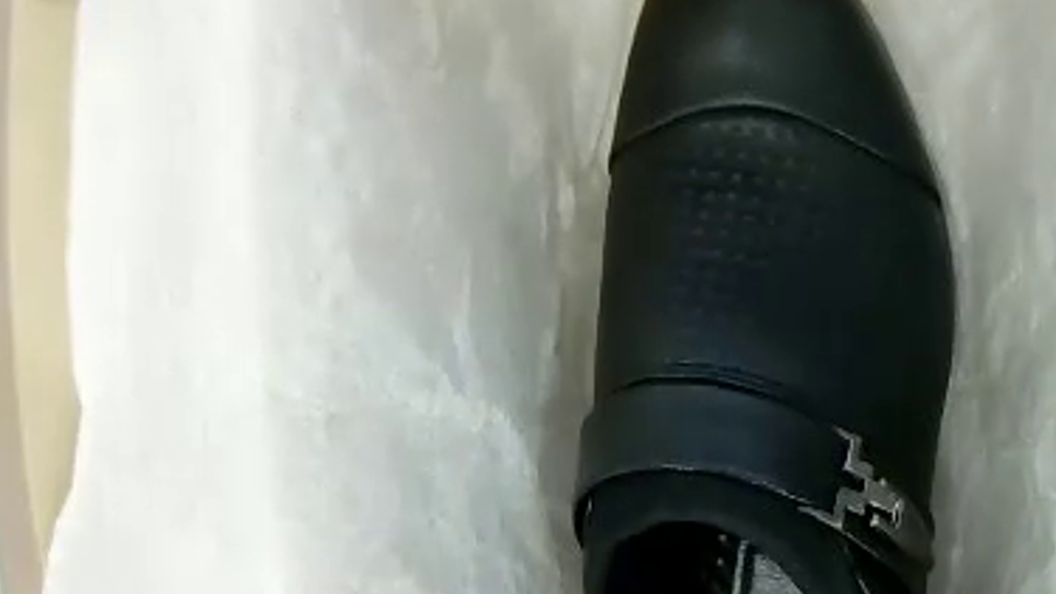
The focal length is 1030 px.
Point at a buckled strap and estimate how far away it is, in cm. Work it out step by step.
Position in the image: (663, 426)
Opposite edges: (582, 450), (900, 491)
Span in pixels = √((900 - 582)² + (491 - 450)²) = 321 px
True span ≈ 7.3 cm
Depth = focal length × true span / span in pixels = 1030 × 7.3 / 321 = 23.4 cm
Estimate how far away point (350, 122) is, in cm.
21.1
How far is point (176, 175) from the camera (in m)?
0.24
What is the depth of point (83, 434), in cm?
34.8
